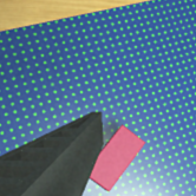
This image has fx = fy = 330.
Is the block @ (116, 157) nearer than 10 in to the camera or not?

No.

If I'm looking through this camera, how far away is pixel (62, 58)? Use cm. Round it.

Estimated at 51 cm.

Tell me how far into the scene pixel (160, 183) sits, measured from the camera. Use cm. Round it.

Its depth is about 48 cm.

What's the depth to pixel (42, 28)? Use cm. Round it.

Somewhere near 52 cm.

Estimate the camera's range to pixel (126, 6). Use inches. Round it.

Its depth is about 21 in.

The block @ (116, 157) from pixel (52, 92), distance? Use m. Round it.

About 0.13 m, straight-line.

